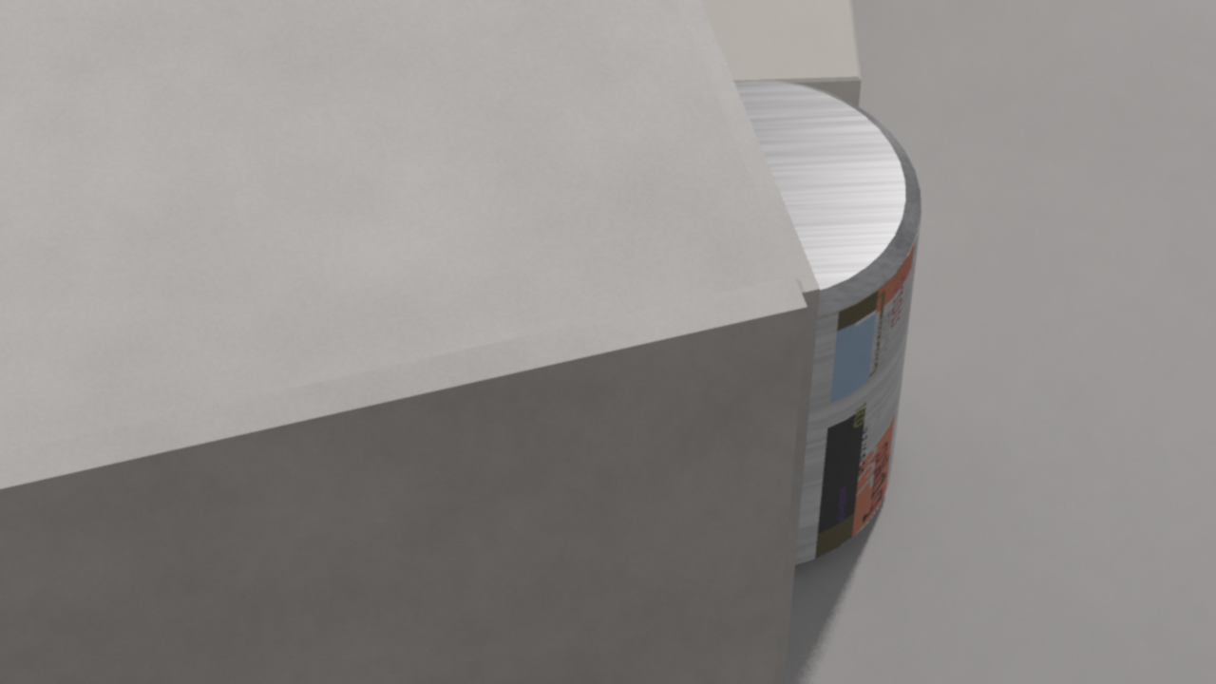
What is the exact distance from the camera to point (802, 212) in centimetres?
107.5

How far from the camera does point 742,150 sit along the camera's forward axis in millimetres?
805

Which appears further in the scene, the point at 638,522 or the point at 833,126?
the point at 833,126

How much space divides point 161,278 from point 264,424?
0.120 feet

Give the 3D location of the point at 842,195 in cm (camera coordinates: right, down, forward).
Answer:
(5.5, -3.5, 107.9)

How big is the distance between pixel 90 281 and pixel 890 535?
0.407 metres

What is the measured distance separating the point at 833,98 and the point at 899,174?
0.091 feet

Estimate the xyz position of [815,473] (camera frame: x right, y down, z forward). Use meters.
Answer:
(0.051, 0.032, 1.113)

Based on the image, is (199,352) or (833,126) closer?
(199,352)

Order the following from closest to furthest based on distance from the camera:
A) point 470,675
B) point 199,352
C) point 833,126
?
point 199,352, point 470,675, point 833,126

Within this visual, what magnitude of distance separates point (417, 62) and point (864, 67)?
0.446m

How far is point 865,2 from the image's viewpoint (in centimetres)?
126.4

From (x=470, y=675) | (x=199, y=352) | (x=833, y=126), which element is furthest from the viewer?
(x=833, y=126)

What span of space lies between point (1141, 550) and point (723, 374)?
38.1cm

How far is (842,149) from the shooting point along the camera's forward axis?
1.087m

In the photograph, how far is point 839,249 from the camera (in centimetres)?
106.8

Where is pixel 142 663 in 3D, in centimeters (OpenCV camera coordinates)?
(-8.2, 5.7, 80.8)

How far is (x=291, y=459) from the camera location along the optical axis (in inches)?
30.48

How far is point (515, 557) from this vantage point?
81.7 cm

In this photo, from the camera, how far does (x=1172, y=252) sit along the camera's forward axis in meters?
1.212

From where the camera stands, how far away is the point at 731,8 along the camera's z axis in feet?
4.039

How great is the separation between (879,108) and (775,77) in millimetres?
38

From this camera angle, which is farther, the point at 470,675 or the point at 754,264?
the point at 470,675
